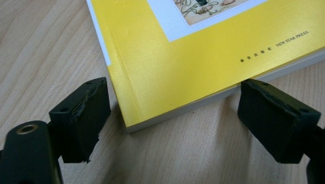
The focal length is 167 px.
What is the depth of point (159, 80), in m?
0.091
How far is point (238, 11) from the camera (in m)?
0.102
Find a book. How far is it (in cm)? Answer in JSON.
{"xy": [184, 64], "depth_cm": 9.3}
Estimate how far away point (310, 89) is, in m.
0.111
